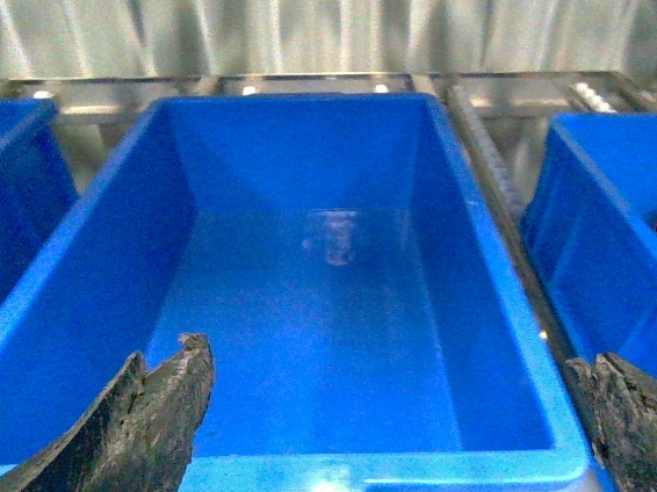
Operator: Depth of the box seen at x=370, y=479 from the viewer?
(A) 0.11 m
(B) 0.02 m
(C) 0.05 m
(D) 0.22 m
Robot: (D) 0.22 m
Operator: Operator question: how far should I jog the arm left/right and up/down to center on the box seen at x=370, y=479?
(A) 0.00 m to the left and 0.13 m up
(B) 0.00 m to the left and 0.13 m down
Robot: (B) 0.00 m to the left and 0.13 m down
